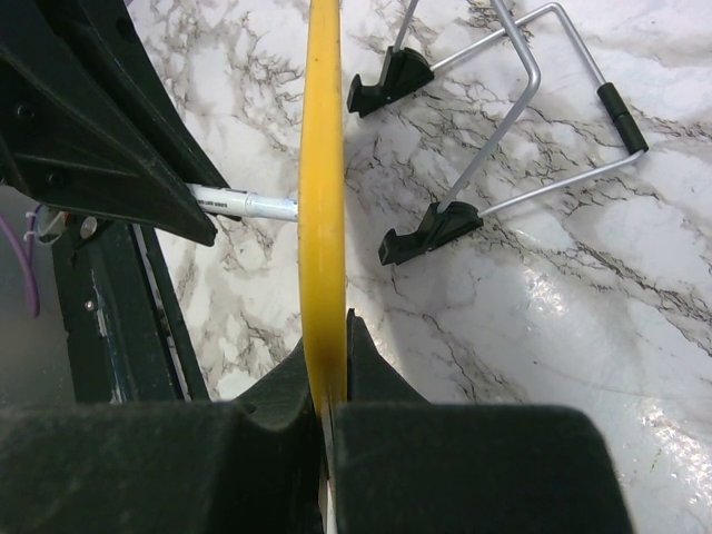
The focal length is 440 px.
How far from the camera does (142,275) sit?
17.86 inches

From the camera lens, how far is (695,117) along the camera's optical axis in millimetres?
264

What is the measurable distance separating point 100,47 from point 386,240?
193mm

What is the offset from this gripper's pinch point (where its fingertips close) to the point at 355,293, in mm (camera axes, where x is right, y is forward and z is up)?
(3, 188, 1)

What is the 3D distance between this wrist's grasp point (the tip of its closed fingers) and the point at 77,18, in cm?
14.4

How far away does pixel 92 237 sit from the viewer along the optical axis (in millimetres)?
518

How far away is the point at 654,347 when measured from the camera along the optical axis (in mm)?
241

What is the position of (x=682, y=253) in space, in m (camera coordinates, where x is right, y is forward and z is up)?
(0.186, 0.248, 0.009)

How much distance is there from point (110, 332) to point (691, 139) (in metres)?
0.52

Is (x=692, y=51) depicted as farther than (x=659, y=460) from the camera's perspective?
Yes

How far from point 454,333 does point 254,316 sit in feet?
0.57

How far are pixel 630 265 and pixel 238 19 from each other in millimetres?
494

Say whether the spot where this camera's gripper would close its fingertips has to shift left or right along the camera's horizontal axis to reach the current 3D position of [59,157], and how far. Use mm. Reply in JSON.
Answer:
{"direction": "left", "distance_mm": 111}

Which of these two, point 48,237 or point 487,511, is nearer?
point 487,511

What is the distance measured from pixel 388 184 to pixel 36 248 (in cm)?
50.6

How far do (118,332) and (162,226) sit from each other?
0.33 meters

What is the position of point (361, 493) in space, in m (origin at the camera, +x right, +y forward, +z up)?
(0.000, 0.030, -0.015)

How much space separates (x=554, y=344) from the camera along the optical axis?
0.868ft

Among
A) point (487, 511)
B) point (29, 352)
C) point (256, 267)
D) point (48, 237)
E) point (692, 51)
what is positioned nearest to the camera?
point (487, 511)

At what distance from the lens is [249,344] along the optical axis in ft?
1.21

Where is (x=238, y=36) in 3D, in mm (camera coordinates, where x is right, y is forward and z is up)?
(-140, 503, 271)

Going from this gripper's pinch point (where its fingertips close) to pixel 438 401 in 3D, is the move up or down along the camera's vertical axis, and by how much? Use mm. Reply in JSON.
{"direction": "down", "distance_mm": 67}

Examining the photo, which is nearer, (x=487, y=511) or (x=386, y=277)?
(x=487, y=511)

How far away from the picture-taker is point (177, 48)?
558 millimetres

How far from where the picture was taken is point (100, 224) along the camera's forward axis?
514 mm

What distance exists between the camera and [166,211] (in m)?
0.17

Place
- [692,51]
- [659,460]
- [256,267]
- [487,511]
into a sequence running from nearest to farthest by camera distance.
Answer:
[487,511] < [659,460] < [692,51] < [256,267]
